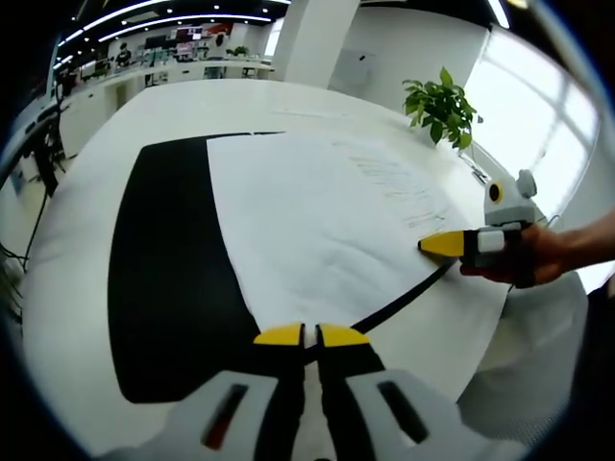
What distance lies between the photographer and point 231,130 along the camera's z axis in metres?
0.296

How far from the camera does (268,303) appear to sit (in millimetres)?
129

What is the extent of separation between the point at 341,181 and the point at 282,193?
8.5cm

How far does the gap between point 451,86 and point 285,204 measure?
3.040ft

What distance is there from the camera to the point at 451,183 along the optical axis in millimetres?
448

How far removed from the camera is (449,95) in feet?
1.889

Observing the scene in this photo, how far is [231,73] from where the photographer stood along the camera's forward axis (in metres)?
3.298

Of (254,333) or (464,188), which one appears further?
(464,188)

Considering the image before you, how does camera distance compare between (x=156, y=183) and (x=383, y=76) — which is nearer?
(x=156, y=183)

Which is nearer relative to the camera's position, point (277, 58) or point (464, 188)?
point (464, 188)

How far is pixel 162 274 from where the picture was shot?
0.120 m

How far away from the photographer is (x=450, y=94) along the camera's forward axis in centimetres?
56.9

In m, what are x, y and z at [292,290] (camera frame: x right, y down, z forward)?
(-0.012, 0.043, 0.140)

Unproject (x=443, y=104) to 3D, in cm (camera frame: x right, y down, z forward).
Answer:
(57.2, -54.1, 59.9)

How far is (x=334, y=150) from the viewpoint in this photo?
1.018 ft

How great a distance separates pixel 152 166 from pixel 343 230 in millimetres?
245

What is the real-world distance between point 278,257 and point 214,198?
3.58 inches

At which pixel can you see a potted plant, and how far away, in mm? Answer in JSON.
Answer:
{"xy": [442, 107], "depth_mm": 601}
